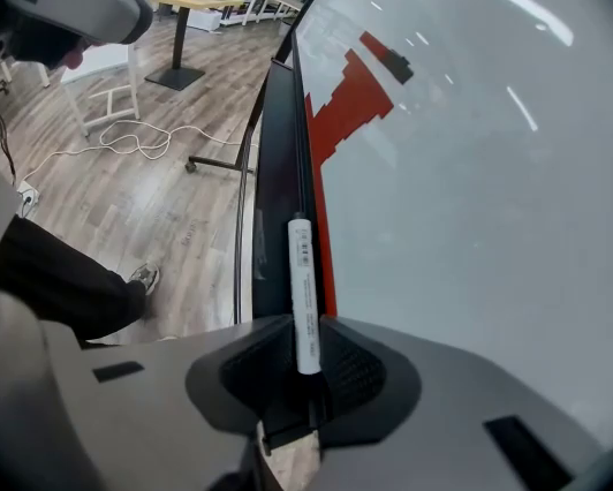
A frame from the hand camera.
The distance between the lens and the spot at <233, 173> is 102.0 cm.
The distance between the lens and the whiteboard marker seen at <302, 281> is 11.8 cm.
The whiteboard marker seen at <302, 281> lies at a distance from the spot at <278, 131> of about 14.7 cm.
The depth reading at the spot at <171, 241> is 76.7 cm.
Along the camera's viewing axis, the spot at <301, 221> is 13.1 cm out.
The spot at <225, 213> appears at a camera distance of 94.7 cm.
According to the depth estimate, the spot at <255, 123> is 65.6 cm from the camera.
